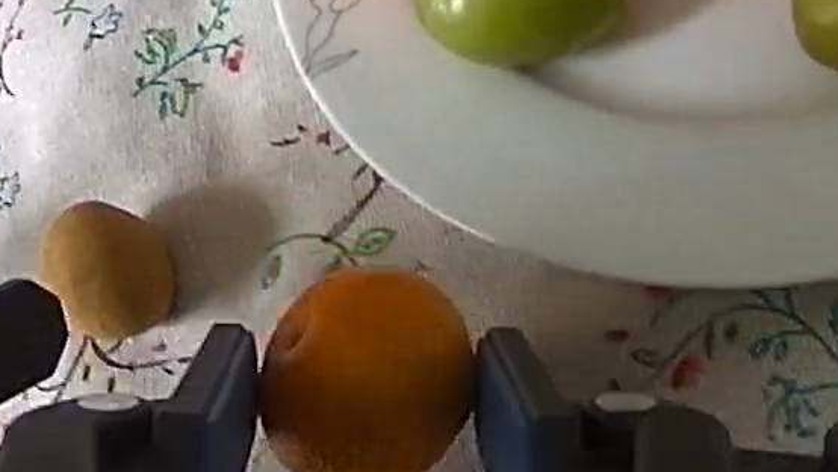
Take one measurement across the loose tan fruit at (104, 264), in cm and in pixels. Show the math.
Physical size ≈ 2.9 cm
Edges: (71, 204), (143, 333)
Size in pixels = √((143 - 71)² + (333 - 204)²) = 148 px
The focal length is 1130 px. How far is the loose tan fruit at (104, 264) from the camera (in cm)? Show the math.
Distance = focal length · physical size / size in pixels = 1130 · 2.9 / 148 = 22.1 cm
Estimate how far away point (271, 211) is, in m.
0.226
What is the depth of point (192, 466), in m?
0.099
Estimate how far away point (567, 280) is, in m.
0.186
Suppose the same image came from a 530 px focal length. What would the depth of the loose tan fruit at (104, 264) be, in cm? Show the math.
Distance = focal length · physical size / size in pixels = 530 · 2.9 / 148 = 10.4 cm
